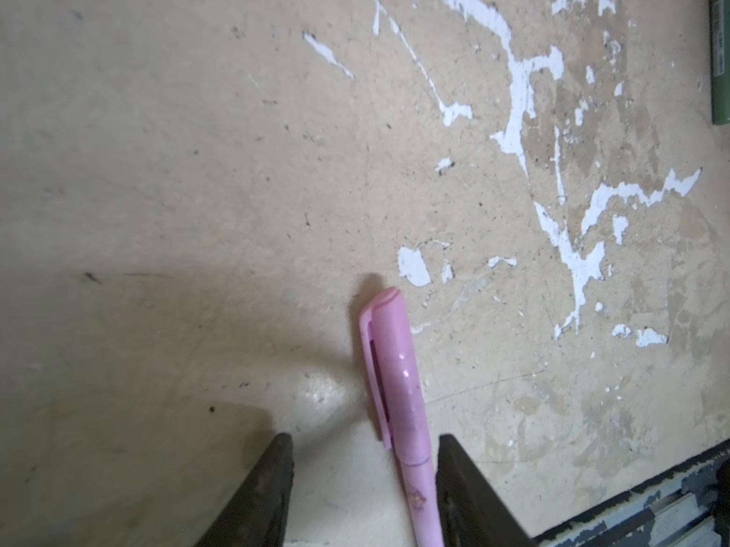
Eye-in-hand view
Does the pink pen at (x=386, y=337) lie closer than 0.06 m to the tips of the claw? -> yes
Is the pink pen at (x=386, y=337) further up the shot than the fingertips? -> yes
